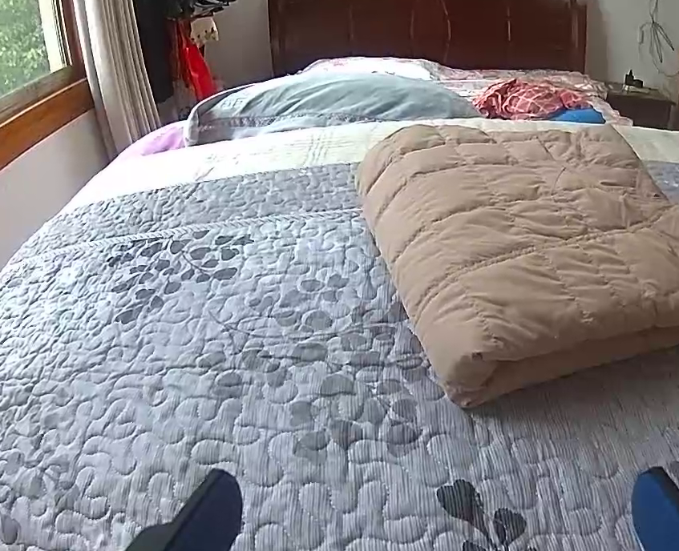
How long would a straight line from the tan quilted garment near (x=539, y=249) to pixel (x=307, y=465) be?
around 20.1 cm
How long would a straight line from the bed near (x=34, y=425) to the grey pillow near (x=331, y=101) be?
around 93.6 cm
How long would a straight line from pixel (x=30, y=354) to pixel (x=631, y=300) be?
around 51.8 cm
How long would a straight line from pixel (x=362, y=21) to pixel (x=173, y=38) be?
around 104.7 cm
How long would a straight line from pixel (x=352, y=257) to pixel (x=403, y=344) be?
around 13.4 cm
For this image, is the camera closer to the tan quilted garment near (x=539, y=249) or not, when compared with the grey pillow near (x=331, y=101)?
yep
